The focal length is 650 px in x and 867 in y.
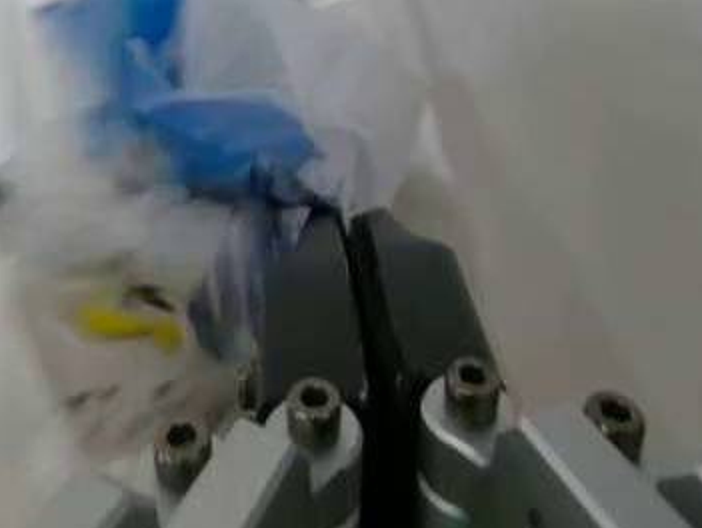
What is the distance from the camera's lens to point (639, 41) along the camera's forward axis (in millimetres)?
355

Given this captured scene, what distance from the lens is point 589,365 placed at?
411mm

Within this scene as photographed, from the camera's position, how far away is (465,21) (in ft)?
1.166

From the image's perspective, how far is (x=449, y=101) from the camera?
0.367m

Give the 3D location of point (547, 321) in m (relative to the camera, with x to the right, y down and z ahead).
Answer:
(0.115, 0.025, 0.403)

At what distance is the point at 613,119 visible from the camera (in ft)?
1.208

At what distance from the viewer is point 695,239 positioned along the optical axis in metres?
0.386

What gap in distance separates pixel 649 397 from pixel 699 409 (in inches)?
1.14

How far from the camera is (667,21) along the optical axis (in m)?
0.352

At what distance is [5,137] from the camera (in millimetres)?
391

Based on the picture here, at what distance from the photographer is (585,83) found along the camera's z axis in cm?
36.3

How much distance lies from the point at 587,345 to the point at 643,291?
3.9 cm

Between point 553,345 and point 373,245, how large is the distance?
1.015 ft

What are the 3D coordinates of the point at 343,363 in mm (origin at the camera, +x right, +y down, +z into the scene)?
(-2, 11, 100)

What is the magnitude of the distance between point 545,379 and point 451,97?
0.145m

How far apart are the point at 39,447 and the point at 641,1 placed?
1.478 feet

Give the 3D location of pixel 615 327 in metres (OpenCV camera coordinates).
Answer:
(0.153, 0.027, 0.403)
